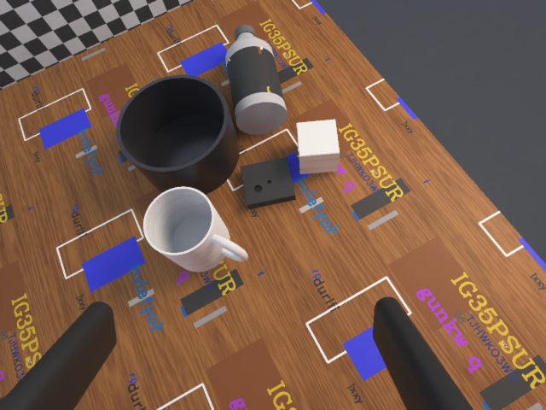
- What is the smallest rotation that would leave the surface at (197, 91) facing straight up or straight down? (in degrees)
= 89
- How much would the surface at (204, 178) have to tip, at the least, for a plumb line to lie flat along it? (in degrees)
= 1
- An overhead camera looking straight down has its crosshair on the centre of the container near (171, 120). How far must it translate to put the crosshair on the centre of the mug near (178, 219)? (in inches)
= 5.0
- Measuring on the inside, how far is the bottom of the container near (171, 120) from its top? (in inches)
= 2.9
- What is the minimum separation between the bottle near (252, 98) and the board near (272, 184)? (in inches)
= 1.9
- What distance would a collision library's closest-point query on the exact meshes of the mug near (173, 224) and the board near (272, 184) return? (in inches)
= 1.4
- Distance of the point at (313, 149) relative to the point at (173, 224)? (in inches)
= 7.4
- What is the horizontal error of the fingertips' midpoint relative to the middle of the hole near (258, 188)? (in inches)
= 7.1
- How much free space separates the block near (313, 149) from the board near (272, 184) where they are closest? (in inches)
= 0.5
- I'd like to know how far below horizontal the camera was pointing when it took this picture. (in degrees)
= 67
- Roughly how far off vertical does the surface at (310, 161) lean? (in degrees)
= 0
